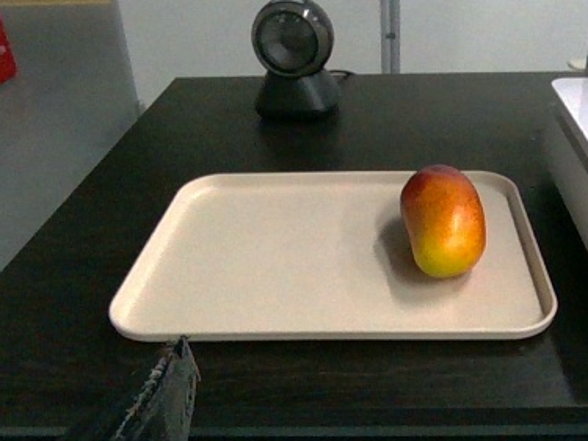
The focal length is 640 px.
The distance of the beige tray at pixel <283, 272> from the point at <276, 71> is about 12.8 inches.
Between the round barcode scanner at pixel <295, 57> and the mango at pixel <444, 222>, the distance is 14.2 inches.
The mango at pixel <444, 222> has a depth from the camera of 17.0 inches.
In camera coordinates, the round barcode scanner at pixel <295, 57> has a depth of 28.5 inches.
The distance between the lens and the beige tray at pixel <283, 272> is 19.1 inches.
